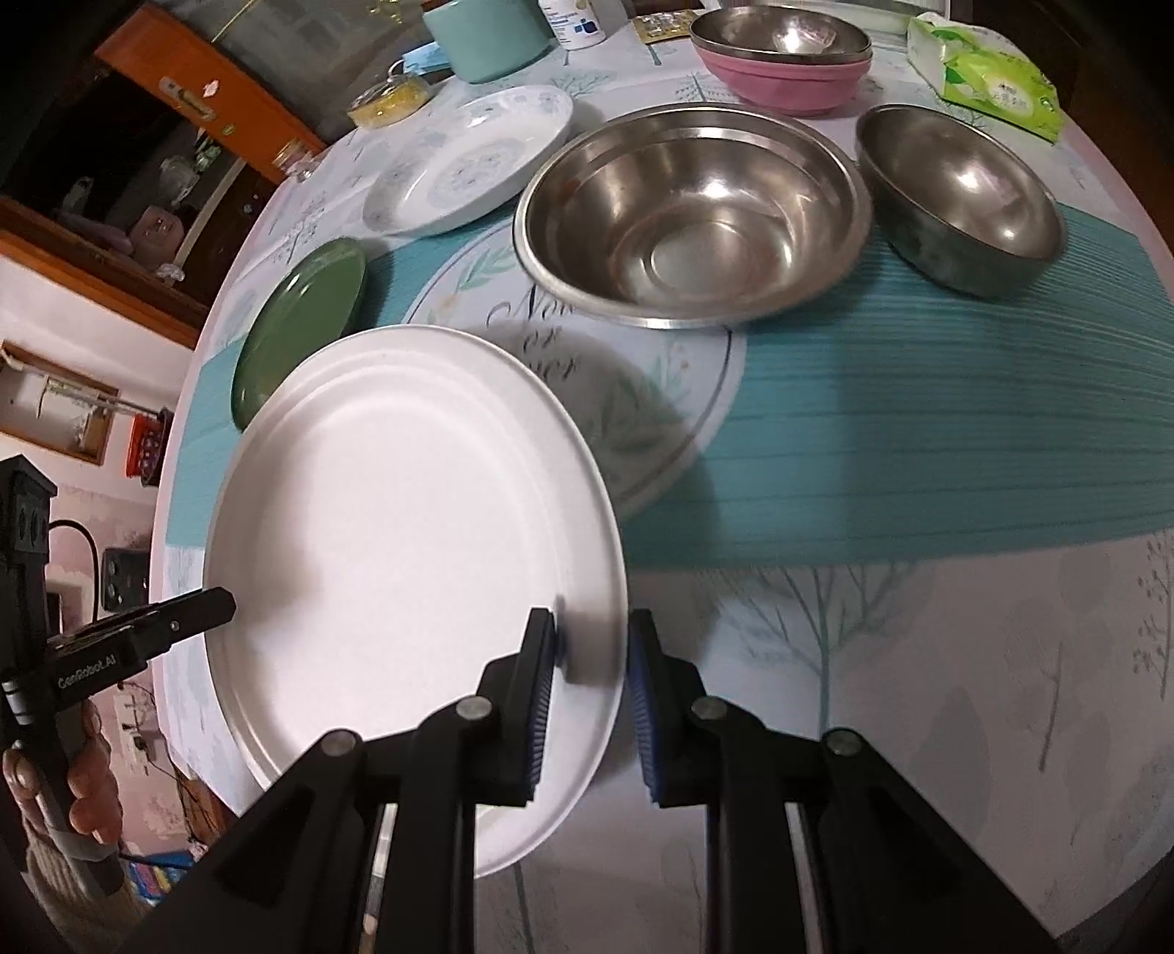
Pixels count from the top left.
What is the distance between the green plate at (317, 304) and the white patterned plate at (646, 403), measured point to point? 288 mm
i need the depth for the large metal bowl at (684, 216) 192 mm
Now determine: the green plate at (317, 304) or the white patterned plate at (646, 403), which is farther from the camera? the green plate
